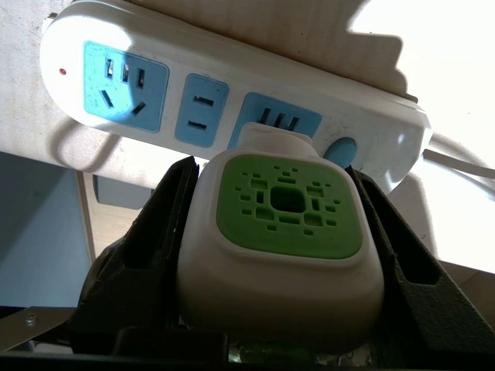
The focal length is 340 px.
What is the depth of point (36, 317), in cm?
34.7
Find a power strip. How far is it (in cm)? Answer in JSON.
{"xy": [151, 79], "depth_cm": 14.6}
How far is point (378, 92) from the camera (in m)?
0.162
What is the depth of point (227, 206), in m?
0.086
